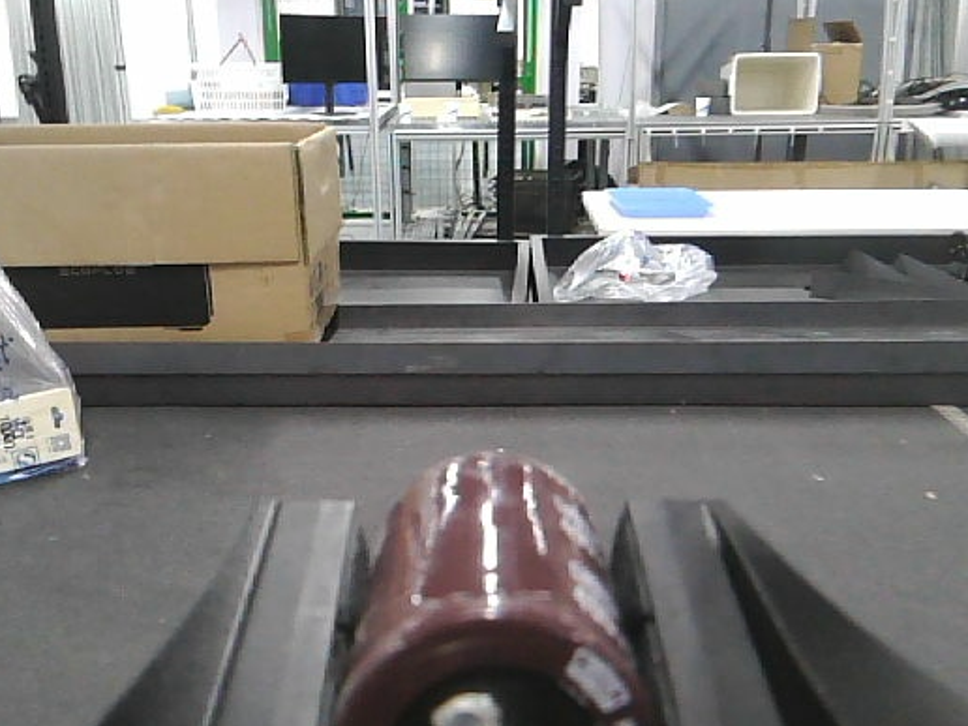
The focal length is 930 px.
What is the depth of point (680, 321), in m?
1.232
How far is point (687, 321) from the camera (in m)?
1.231
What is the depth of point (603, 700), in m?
0.084
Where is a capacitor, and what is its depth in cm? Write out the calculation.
Pixel: (494, 683)
Edges: (361, 623), (616, 623)
Apparent size = 616 - 361 = 255 px
Real size: about 2.5 cm
Distance from the camera = focal length * real size / apparent size = 930 * 2.5 / 255 = 9.1 cm
